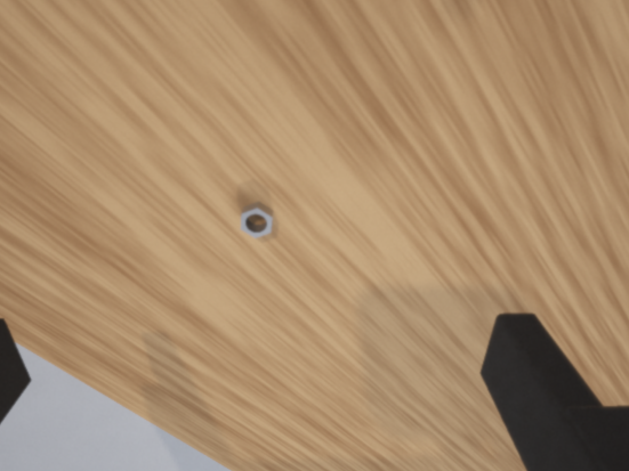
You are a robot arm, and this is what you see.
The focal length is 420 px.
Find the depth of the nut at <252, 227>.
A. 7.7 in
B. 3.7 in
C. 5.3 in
C
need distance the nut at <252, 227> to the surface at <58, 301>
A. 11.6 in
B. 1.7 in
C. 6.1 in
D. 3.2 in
D
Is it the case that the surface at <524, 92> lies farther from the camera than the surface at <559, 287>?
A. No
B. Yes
A
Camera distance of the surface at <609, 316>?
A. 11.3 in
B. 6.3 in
B
